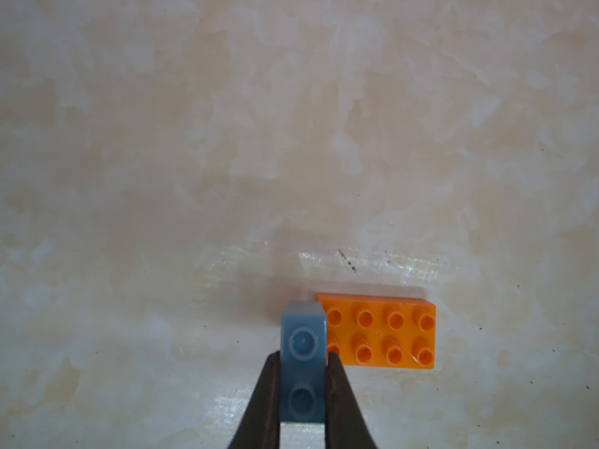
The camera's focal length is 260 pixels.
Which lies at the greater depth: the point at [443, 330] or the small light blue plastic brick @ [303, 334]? The point at [443, 330].
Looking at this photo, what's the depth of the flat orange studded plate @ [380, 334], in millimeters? 134 millimetres.
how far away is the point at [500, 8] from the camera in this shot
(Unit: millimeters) 157 millimetres.
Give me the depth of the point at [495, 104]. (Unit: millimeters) 155 millimetres.
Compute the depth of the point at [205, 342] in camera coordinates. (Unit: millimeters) 141 millimetres.
